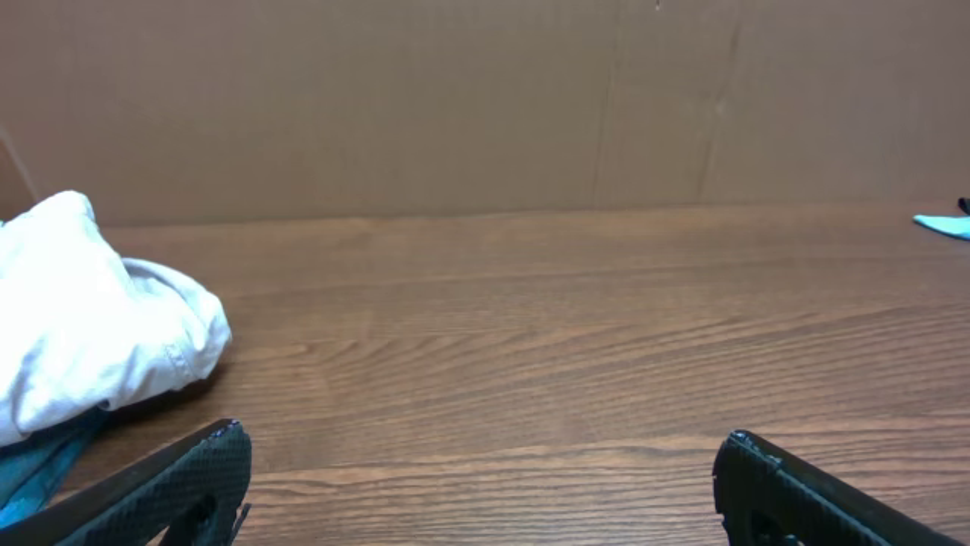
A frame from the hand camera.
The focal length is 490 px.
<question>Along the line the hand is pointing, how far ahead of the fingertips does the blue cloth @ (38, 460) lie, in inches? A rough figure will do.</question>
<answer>5 inches</answer>
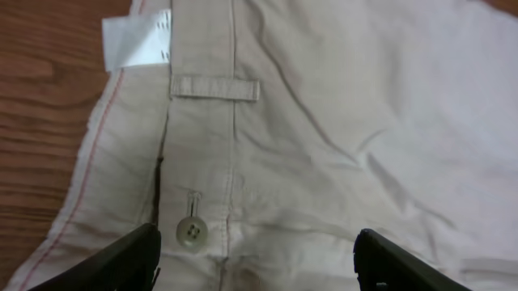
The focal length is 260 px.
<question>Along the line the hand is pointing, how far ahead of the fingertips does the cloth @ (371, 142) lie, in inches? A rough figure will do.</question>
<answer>5 inches</answer>
